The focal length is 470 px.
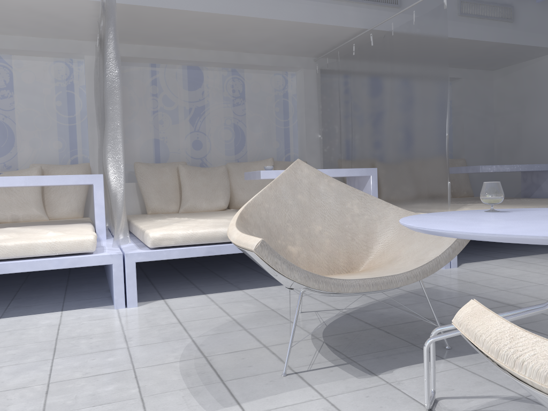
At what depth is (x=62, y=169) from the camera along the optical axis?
13.9 feet

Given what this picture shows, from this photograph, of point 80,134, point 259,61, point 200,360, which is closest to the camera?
point 200,360

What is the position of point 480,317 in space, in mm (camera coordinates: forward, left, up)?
(602, -262, -142)

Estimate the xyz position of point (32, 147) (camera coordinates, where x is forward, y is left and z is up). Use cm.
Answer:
(436, 221, 53)

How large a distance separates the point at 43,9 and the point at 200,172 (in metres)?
1.86

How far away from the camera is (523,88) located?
18.7 ft

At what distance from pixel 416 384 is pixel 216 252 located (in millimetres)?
1501

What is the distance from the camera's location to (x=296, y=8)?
399 centimetres

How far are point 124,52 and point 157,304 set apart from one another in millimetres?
2783

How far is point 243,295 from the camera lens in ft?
9.10

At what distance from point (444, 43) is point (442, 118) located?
52 cm

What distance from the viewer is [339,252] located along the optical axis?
6.85 feet

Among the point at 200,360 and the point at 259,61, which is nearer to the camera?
the point at 200,360

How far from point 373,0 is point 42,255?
3453 millimetres

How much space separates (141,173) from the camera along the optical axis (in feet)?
14.7

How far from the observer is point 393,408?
4.38ft

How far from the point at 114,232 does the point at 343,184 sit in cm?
123

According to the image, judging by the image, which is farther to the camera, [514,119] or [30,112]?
[514,119]

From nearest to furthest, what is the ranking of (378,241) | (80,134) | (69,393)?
(69,393) < (378,241) < (80,134)

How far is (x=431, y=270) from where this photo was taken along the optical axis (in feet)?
5.61

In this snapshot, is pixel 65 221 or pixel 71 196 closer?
pixel 65 221

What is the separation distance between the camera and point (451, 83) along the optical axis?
6114 millimetres

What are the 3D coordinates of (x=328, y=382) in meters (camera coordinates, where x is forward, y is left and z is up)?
(1.52, -0.17, -0.57)
